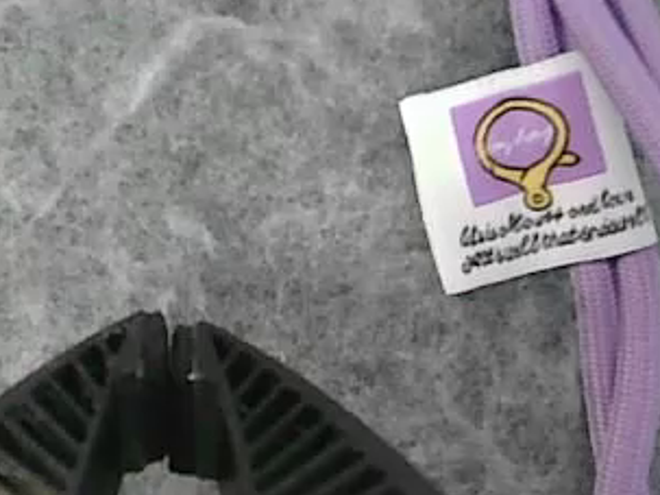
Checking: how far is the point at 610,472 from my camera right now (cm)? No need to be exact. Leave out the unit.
14
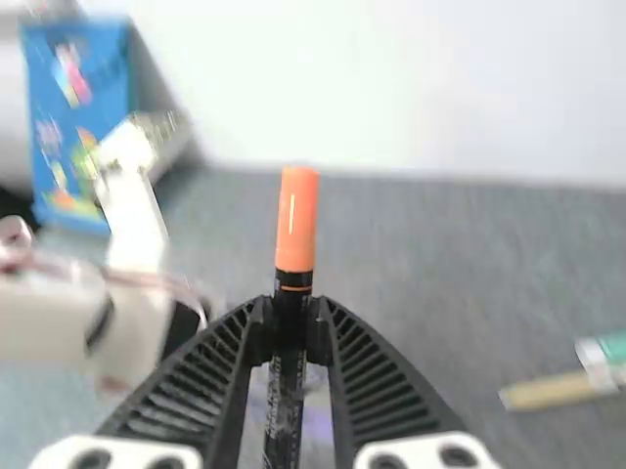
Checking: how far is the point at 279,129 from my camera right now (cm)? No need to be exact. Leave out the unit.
60
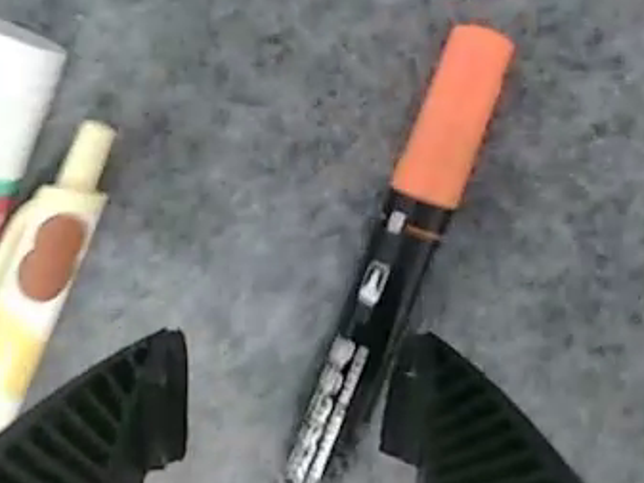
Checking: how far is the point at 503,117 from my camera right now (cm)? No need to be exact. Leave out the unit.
14
